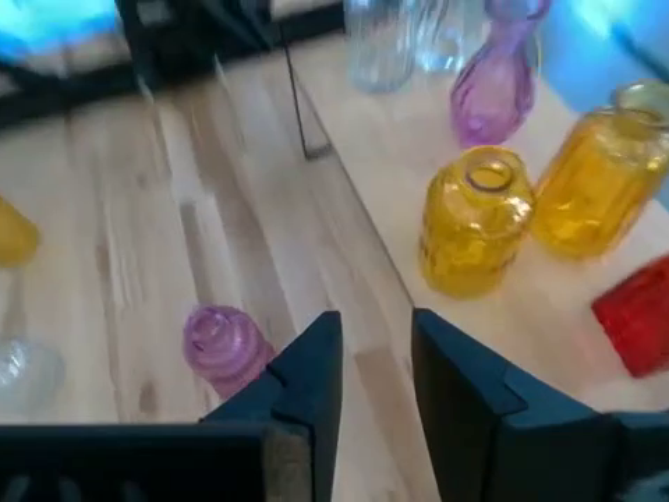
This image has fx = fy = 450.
the yellow bottle @ column 609, row 168 width estimate = 56 mm
the ribbed pink vase @ column 229, row 353 camera range = 340 mm
the yellow bottle @ column 609, row 168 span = 113 mm
the yellow bottle @ column 609, row 168 vs the ribbed purple vase @ column 491, row 95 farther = the ribbed purple vase
line length the ribbed pink vase @ column 229, row 353 to the yellow bottle @ column 609, row 168 = 277 mm
